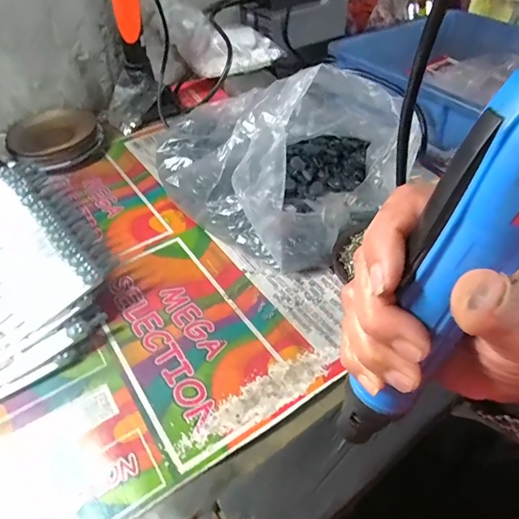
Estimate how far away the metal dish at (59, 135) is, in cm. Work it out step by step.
Endpoints: (10, 154), (100, 124)
Actual size ≈ 13.2 cm
Size in the image = √((100 - 10)² + (154 - 124)²) = 95 px
Focal length ≈ 420 px
Distance = focal length · actual size / size in the image = 420 · 13.2 / 95 = 58.4 cm
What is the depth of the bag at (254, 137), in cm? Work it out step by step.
Endpoints: (157, 167), (393, 167)
Actual size ≈ 26.1 cm
Size in the image = 393 - 157 = 236 px
Distance = focal length · actual size / size in the image = 420 · 26.1 / 236 = 46.4 cm
